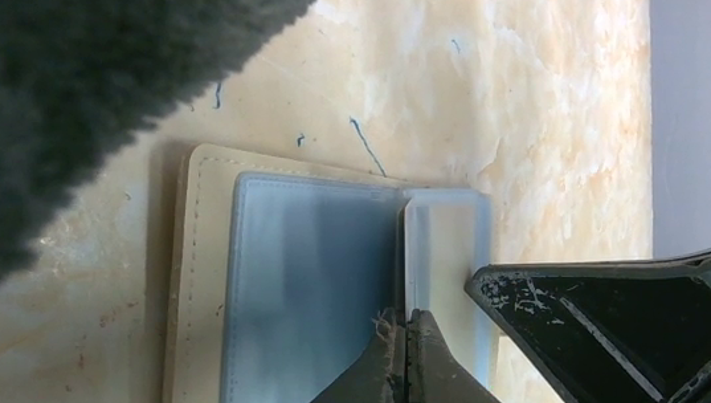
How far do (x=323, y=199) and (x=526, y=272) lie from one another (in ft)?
0.27

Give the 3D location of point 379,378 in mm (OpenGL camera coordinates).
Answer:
(4, -30, -96)

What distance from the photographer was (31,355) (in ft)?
0.36

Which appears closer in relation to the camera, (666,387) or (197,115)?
(197,115)

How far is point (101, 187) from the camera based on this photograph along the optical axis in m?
0.12

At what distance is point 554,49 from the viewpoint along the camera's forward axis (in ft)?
0.97

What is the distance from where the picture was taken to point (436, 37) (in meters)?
0.21

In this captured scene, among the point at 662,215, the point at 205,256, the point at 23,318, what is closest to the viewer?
the point at 23,318

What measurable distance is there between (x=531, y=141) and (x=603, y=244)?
140mm

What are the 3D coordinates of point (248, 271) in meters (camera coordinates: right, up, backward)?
(-0.026, -0.017, -0.143)

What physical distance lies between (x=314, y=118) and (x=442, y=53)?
72 millimetres

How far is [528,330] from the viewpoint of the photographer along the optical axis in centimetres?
19.8

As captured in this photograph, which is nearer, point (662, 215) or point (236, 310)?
point (236, 310)

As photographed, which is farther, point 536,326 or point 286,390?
point 536,326

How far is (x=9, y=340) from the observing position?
106 mm

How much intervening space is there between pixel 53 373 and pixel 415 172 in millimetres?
127

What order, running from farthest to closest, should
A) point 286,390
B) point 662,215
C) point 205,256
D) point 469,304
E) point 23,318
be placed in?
1. point 662,215
2. point 469,304
3. point 286,390
4. point 205,256
5. point 23,318

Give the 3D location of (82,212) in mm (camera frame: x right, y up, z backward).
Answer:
(-52, -2, -115)

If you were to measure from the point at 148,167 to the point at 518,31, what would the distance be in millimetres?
192

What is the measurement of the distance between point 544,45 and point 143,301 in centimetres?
23.4

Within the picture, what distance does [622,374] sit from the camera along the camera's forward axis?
0.583 feet

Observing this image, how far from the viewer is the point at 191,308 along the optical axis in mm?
132

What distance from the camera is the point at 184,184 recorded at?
130mm
